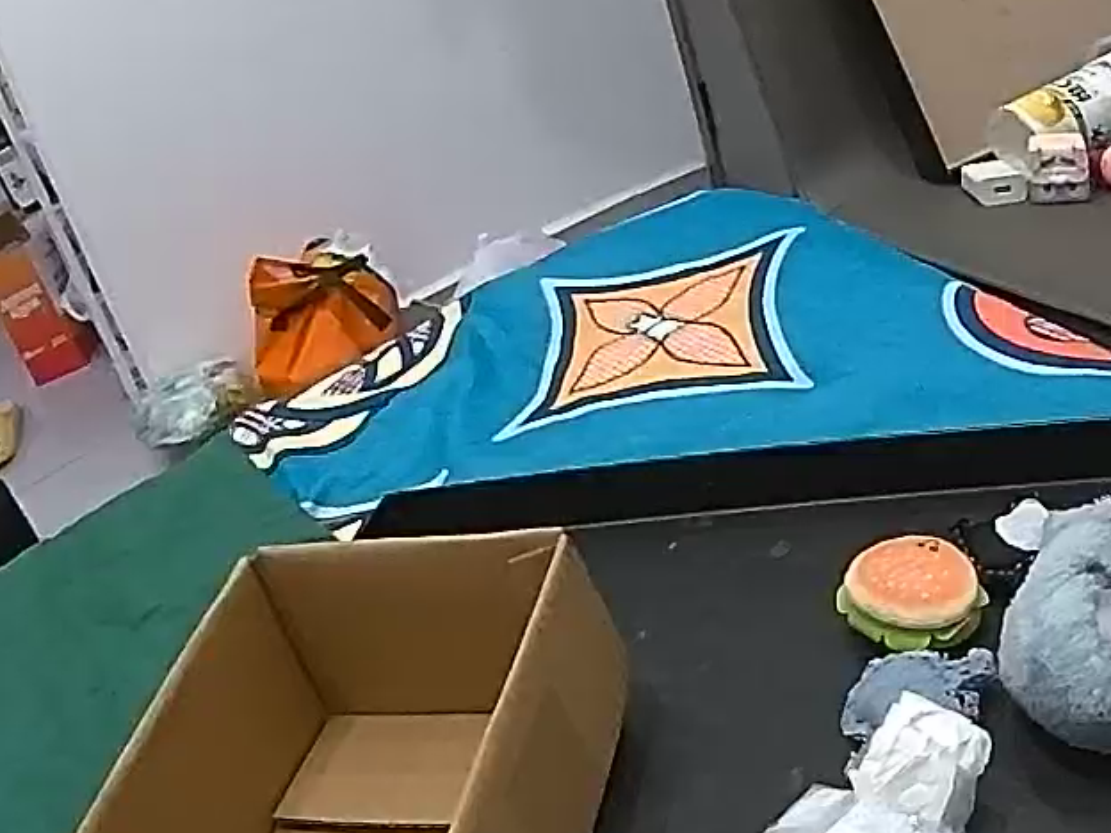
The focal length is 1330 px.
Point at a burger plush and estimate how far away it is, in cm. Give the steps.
Position in the image: (910, 590)
Opposite edges: (835, 597), (982, 589)
Size in pixels = √((982 - 835)² + (597 - 589)²) = 147 px
True size ≈ 6.2 cm
Depth = focal length · true size / size in pixels = 1330 · 6.2 / 147 = 56.1 cm
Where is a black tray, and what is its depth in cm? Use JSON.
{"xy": [730, 682], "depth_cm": 57.7}
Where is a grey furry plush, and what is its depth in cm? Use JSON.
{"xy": [1102, 623], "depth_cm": 46.4}
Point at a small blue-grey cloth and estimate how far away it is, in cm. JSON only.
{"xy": [896, 677], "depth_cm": 52.4}
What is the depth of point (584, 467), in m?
0.743
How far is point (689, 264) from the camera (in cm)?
88.1
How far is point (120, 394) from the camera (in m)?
2.074
